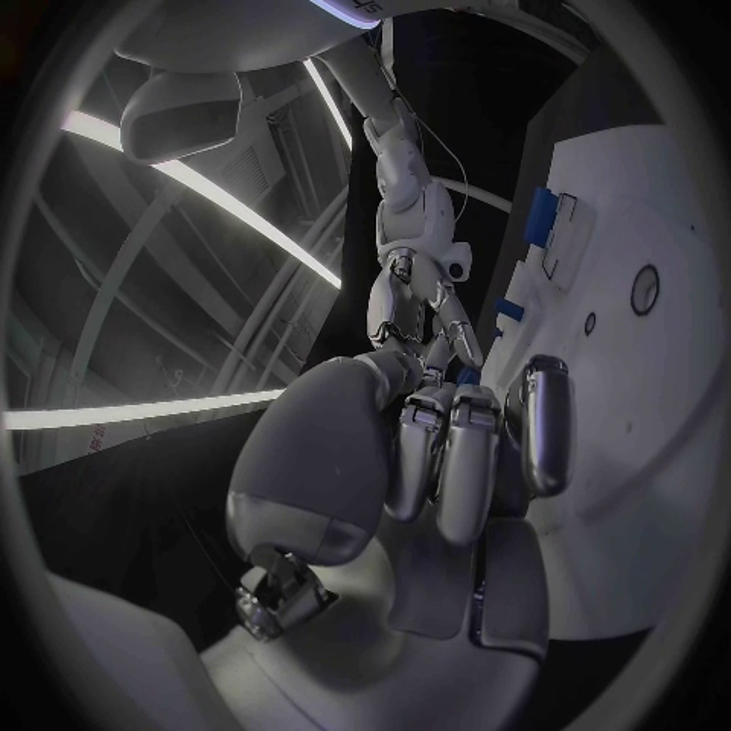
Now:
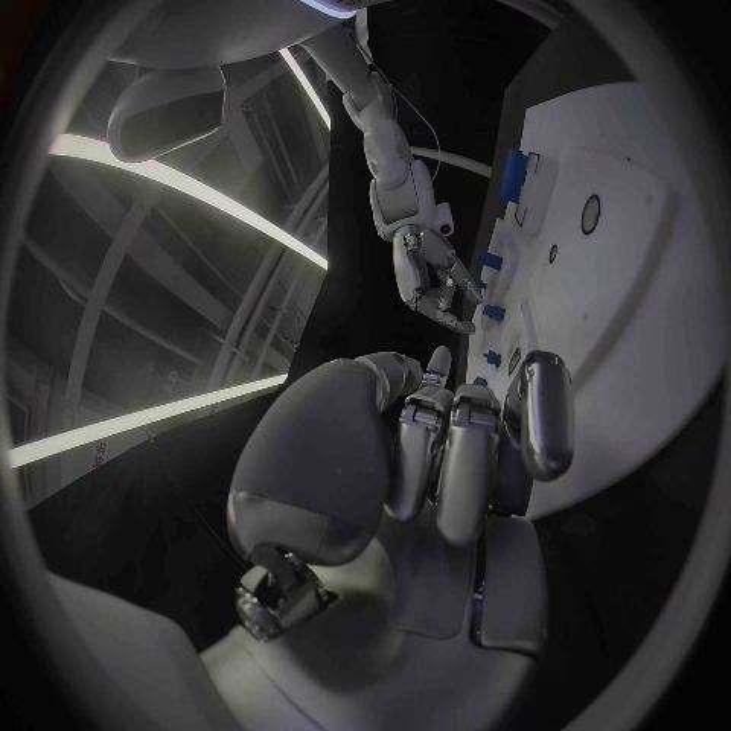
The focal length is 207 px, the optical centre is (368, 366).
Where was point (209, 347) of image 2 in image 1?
[217, 351]
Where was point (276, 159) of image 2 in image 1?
[298, 174]
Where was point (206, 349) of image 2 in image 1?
[214, 352]
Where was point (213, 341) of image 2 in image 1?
[222, 346]
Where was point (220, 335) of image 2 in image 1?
[229, 341]
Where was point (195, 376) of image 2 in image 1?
[201, 378]
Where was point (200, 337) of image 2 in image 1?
[209, 339]
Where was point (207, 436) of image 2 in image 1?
[205, 443]
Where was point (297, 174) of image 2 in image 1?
[318, 192]
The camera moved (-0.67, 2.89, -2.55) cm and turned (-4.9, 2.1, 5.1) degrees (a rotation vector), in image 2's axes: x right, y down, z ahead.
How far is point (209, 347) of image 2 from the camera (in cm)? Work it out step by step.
In image 1: (217, 351)
Lens distortion: too large to triangulate
Depth by eye ≈ 229.9 cm
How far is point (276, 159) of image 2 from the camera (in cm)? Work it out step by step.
In image 1: (298, 174)
Lens distortion: too large to triangulate
Depth by eye ≈ 208.4 cm
